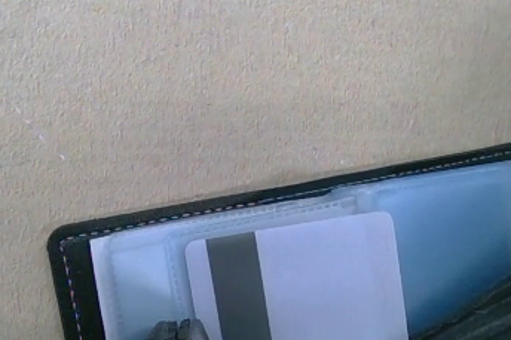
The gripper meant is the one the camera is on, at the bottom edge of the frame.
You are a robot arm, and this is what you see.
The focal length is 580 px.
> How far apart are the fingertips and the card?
The gap from the gripper tips to the card is around 34 mm.
